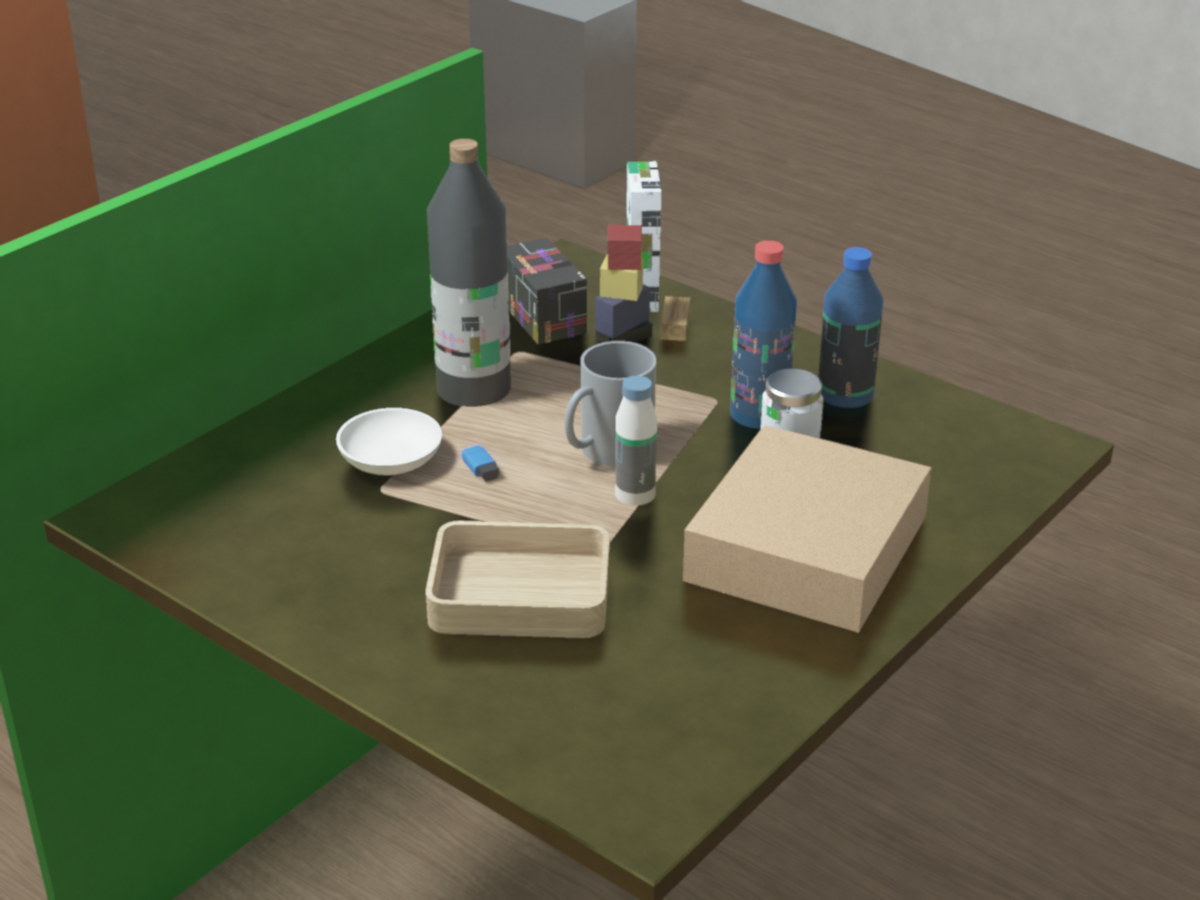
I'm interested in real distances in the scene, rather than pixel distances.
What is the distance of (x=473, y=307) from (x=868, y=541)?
54.3 centimetres

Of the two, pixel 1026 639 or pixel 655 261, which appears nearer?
pixel 655 261

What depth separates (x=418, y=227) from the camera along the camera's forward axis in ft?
8.053

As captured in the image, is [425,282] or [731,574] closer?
[731,574]

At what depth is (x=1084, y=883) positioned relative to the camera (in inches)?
101.38

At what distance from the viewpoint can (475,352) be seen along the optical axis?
2.069 metres

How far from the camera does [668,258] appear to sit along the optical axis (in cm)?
418.1

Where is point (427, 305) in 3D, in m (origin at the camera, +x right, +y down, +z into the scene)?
(-0.241, -0.202, 2.529)

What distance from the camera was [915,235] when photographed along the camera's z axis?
4.281m

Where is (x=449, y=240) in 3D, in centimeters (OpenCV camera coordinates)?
(-16.6, -23.1, 199.4)

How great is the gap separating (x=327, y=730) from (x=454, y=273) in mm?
949

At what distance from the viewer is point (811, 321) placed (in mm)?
3934

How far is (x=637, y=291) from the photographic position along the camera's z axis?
2.191 metres

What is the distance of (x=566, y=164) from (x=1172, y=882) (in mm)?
2495

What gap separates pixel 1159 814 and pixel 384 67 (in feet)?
10.829

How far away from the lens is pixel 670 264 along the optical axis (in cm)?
415.6

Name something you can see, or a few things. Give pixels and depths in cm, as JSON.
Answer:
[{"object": "bottle", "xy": [636, 443], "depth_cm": 190.0}, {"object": "tray", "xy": [519, 579], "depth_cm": 183.1}]

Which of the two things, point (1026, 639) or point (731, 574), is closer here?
point (731, 574)
